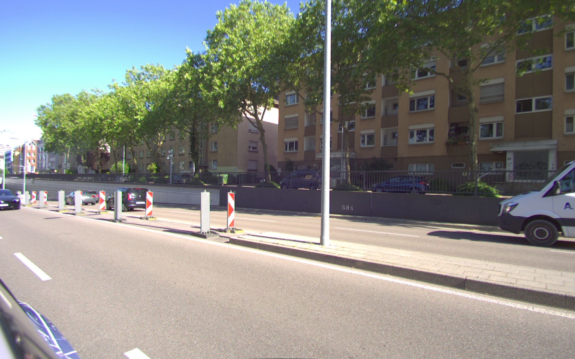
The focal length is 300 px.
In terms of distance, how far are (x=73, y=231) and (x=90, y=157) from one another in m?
76.9

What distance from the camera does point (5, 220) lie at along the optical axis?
1358 centimetres

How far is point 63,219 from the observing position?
528 inches

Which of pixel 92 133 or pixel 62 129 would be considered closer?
pixel 92 133

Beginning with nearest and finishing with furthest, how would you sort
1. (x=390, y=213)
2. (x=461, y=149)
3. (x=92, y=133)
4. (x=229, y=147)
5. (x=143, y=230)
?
1. (x=143, y=230)
2. (x=390, y=213)
3. (x=461, y=149)
4. (x=229, y=147)
5. (x=92, y=133)

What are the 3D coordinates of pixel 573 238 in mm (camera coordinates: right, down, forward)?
(7143, 1442, 7363)

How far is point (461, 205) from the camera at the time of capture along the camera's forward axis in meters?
11.9

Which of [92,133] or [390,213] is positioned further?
[92,133]

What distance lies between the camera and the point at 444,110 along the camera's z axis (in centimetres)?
2453

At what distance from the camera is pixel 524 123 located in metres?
21.2

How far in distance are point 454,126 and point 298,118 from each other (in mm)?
16262

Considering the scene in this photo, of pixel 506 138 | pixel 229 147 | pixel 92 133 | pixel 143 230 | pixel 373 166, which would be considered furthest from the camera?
pixel 92 133

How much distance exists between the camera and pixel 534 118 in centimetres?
2088

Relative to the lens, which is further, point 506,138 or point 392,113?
point 392,113

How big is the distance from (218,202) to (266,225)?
38.1 feet

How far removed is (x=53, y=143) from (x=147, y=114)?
34.2 meters

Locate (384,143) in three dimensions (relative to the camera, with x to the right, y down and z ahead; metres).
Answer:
(10.05, -3.39, 29.46)

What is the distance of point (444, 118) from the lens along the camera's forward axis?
80.4ft

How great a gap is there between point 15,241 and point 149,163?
55867mm

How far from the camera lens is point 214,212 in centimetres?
1902

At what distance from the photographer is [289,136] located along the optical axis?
35777 mm

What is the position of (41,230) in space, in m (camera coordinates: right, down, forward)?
(-8.16, 1.71, 10.07)

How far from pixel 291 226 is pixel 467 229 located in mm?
6540
